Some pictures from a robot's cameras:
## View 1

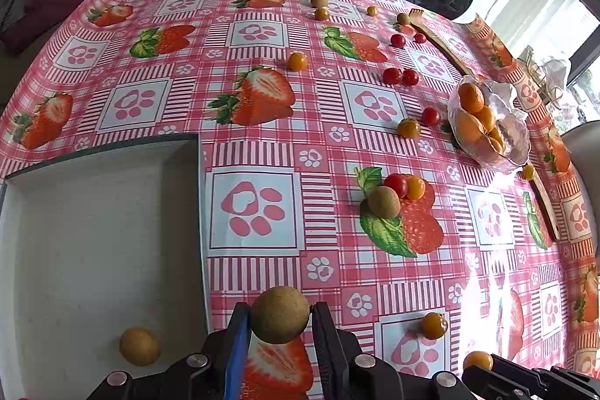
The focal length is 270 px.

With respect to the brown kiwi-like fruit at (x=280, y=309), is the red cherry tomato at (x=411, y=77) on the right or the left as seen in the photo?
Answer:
right
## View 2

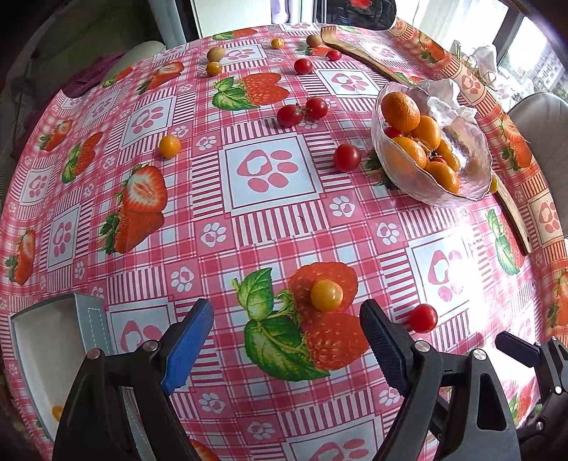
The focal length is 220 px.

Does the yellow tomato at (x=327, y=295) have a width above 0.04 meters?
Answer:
No.
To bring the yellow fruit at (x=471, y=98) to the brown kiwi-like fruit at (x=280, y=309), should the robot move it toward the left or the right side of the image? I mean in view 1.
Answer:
left
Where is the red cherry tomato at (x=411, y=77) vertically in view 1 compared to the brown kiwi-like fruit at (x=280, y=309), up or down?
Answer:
up
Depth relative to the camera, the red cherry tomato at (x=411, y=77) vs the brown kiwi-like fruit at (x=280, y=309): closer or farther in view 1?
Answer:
farther
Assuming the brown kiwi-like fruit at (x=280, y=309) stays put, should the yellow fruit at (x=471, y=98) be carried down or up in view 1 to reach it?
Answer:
down
